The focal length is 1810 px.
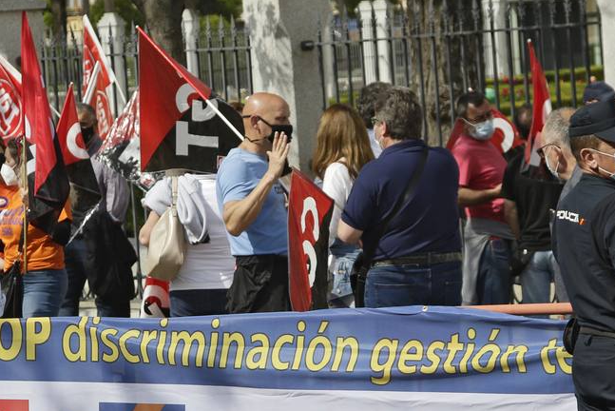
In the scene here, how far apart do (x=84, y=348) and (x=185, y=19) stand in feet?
38.5

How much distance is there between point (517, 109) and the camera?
16.5 m

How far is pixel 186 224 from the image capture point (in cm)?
912

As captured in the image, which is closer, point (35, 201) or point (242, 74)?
point (35, 201)

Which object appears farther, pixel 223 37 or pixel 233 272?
pixel 223 37

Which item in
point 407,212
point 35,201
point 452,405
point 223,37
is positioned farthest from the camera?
point 223,37

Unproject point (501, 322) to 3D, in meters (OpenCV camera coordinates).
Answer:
(0.72, 0.43, 6.69)

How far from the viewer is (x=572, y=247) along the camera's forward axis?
19.3ft

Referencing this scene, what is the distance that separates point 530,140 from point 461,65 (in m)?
2.92

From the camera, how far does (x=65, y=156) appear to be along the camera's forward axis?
11.0 meters

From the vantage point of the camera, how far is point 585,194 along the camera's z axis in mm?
5851

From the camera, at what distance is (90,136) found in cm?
1221

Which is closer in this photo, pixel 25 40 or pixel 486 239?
pixel 25 40

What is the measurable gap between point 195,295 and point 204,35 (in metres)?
7.27

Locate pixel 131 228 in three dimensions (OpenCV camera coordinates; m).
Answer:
(-1.64, 0.22, 16.94)

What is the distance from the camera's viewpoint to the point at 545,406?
6615 millimetres

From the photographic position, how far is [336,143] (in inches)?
372

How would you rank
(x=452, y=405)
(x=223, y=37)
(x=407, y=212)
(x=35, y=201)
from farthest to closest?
(x=223, y=37), (x=35, y=201), (x=407, y=212), (x=452, y=405)

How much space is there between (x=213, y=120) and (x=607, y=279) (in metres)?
3.85

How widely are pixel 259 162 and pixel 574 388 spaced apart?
9.50 feet

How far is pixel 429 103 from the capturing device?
589 inches

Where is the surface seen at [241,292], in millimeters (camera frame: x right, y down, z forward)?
(-322, 427, 8898)

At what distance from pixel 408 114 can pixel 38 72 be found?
2.46 meters
